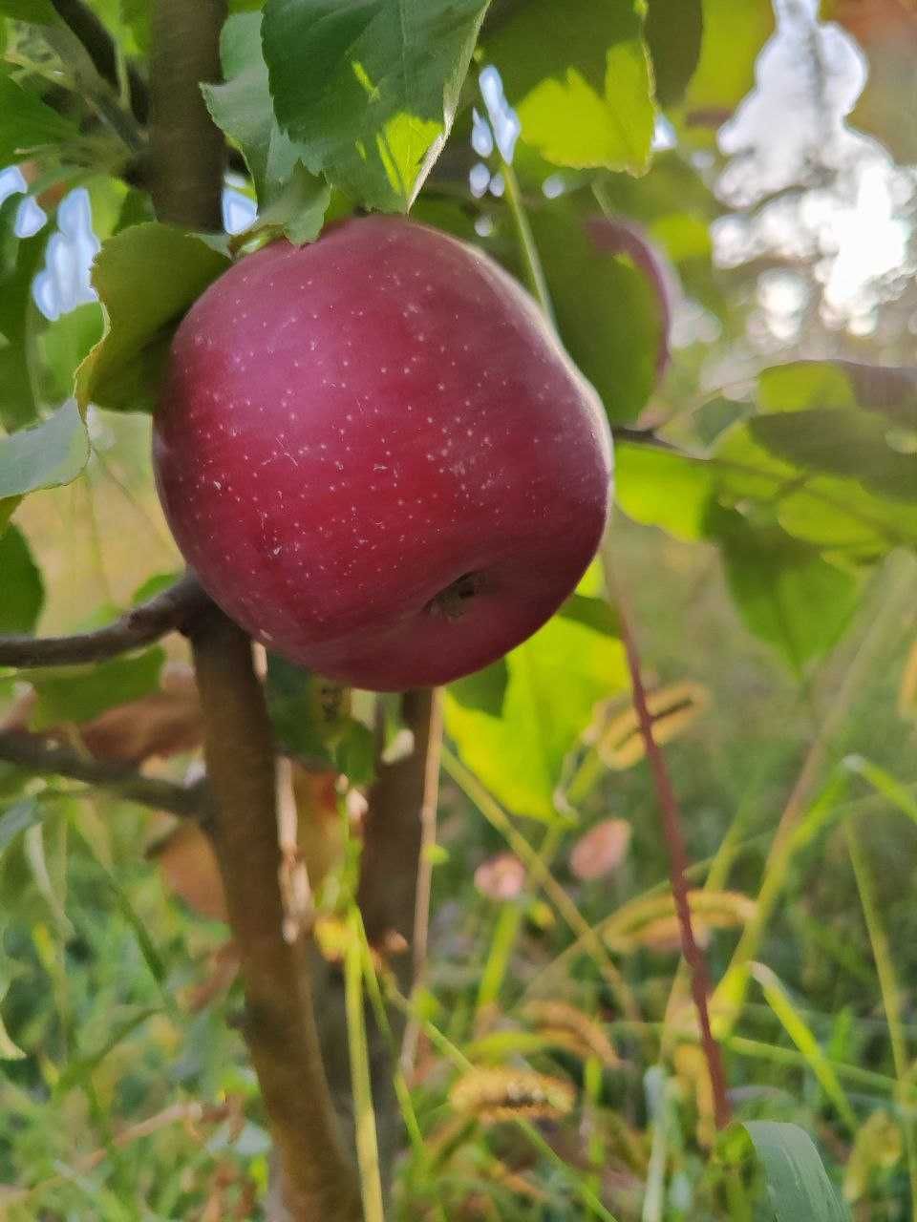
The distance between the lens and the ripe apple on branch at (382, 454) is 0.29 m.
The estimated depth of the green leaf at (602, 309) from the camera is 0.38 m.
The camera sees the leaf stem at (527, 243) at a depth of 0.34 m.
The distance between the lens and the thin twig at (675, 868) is 0.37 m.
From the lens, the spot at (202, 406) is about 0.30 m away.
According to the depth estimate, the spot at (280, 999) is 0.36 m from the camera.
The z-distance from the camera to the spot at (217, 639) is 0.34 m.
